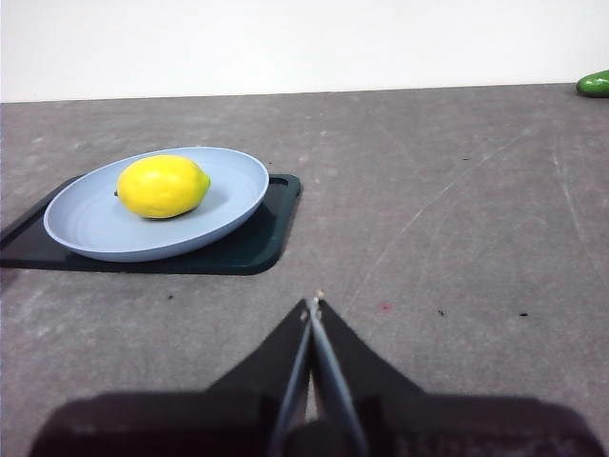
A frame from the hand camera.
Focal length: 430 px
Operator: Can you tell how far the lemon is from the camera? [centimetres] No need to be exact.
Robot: 37
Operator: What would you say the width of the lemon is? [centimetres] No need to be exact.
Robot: 8
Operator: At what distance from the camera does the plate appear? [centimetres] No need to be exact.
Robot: 40
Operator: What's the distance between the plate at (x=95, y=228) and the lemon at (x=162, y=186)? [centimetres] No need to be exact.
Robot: 8
